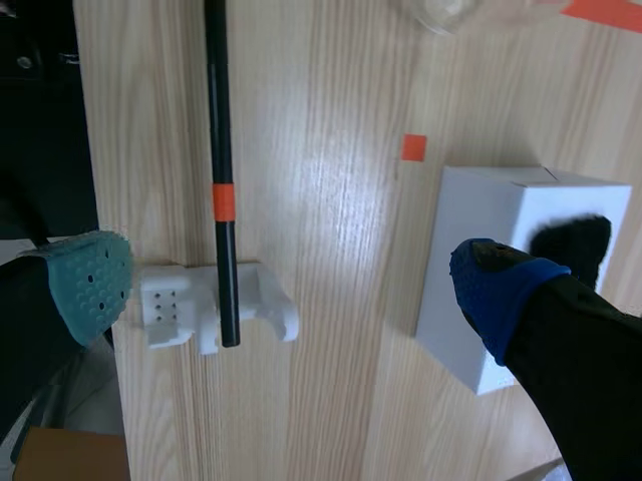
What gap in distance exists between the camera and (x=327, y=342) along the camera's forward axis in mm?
317

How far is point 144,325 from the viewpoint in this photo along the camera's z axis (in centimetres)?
24.5

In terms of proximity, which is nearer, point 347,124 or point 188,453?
point 347,124

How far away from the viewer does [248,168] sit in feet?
0.806

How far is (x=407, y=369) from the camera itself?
0.364 meters

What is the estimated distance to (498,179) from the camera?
0.254m

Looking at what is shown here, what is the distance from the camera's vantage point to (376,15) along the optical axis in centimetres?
24.3

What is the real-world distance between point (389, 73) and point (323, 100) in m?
0.050

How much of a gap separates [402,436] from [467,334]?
172 millimetres

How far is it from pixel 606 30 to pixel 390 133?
215 mm

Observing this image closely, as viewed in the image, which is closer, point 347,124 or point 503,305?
point 503,305

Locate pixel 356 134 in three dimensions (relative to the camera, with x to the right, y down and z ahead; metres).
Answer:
(0.020, -0.070, 0.266)

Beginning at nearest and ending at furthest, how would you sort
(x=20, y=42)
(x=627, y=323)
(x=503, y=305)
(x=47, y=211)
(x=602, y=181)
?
(x=627, y=323)
(x=503, y=305)
(x=602, y=181)
(x=20, y=42)
(x=47, y=211)

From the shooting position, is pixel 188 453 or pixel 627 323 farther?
pixel 188 453

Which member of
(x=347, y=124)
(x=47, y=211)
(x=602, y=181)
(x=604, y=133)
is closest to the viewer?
(x=347, y=124)

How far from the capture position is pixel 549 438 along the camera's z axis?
0.518 meters

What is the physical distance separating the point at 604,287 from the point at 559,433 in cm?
45.9

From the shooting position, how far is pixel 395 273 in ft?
1.049

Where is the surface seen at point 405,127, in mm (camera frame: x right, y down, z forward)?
(56, -79, 278)

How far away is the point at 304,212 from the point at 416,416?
0.255m

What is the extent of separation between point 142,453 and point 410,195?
10.85 inches

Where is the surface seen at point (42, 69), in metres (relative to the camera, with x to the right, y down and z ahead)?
(-0.253, -0.150, 0.344)

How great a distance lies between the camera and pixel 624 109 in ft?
1.181
